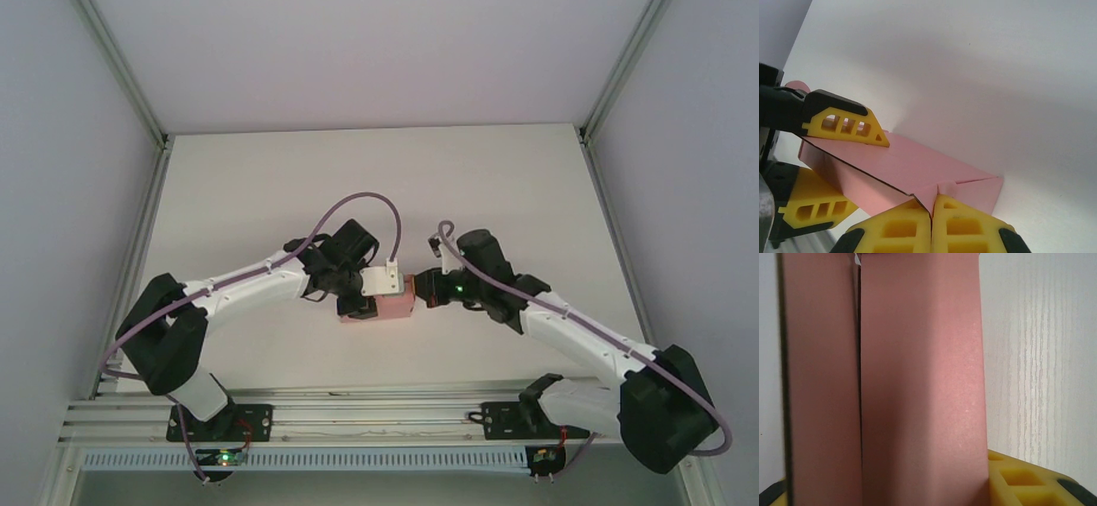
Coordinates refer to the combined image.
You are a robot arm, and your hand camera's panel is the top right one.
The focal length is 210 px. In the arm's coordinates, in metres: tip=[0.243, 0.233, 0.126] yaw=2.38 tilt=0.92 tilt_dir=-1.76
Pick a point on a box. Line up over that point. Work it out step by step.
Box: at (912, 163)
Going straight down, the gripper lands at: (975, 198)
Gap right in the picture ~ -0.024 m
Gap up in the picture ~ 0.021 m
Picture right, in the arm's axes = (cos(yaw), sin(yaw)) = (cos(2.38), sin(2.38)) = (-0.724, 0.690)
Picture up, in the arm's axes = (-sin(yaw), cos(yaw)) = (-0.690, -0.724)
Move = gap right * picture right + gap up * picture up = -0.024 * (-0.724, 0.690) + 0.021 * (-0.690, -0.724) = (0.003, -0.032) m
New position = tip + move = (0.243, 0.233) + (0.003, -0.032) = (0.246, 0.201) m
Length of the move = sqrt(0.003**2 + (-0.032)**2) = 0.032 m
Lined up already (within 0.02 m)? 0.032 >= 0.02, so no
